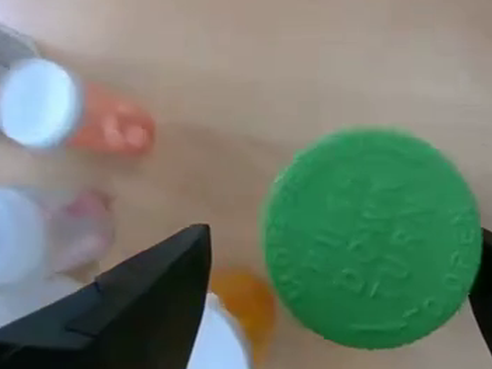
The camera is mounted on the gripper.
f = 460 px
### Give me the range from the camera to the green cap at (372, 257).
3.1 inches

